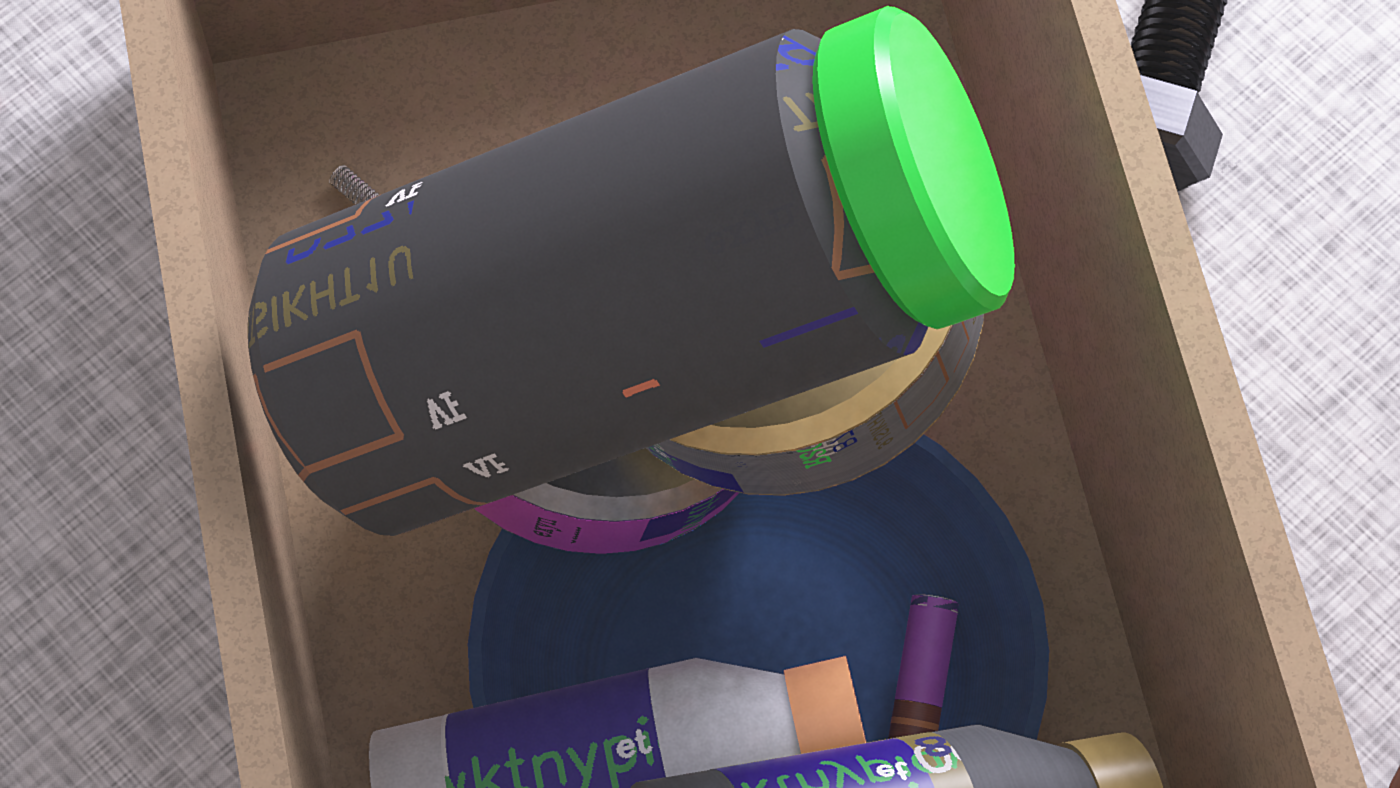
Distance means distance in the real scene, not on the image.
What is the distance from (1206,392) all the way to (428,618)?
198mm

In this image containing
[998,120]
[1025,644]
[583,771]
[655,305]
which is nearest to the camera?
[655,305]

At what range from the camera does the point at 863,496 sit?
0.67m

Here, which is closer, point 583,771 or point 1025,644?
point 583,771

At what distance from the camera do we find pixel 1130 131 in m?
0.59

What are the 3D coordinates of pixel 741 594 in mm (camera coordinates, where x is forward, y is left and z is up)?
(669, -9, -46)

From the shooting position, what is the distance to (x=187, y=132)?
595 millimetres

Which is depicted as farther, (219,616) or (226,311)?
(226,311)

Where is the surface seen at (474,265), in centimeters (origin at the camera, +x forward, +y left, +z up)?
(53.2, 4.1, 2.3)

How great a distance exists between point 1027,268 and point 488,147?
0.14 meters

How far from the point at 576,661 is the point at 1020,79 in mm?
165

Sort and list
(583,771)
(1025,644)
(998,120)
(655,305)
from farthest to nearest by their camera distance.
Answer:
(998,120), (1025,644), (583,771), (655,305)

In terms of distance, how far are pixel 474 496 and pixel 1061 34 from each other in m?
0.16

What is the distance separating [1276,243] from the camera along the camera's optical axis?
28.09 inches

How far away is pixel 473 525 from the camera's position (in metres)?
0.68

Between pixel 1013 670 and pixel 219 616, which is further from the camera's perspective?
pixel 1013 670

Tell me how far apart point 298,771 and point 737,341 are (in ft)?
0.40

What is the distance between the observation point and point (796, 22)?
736 mm

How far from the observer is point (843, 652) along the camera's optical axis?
663mm

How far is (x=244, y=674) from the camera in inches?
21.34

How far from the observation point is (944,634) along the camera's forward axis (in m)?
0.64

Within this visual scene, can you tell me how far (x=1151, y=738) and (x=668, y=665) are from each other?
123 mm

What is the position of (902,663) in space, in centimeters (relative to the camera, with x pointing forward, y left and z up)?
(64.3, -4.4, -5.9)
